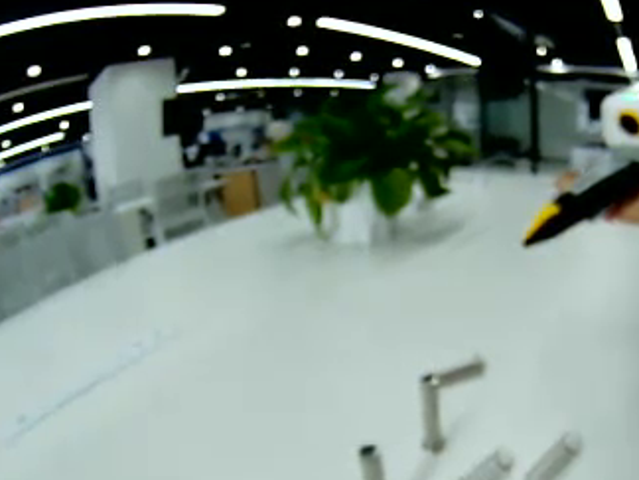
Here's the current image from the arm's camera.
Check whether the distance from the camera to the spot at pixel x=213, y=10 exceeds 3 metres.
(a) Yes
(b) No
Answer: (a)
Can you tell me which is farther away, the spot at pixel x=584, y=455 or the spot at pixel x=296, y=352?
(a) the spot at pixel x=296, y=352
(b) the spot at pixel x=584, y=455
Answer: (a)
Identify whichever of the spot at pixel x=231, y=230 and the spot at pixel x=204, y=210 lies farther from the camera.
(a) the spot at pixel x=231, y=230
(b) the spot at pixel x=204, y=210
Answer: (b)
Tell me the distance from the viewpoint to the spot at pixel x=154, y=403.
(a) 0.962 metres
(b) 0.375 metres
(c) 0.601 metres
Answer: (b)
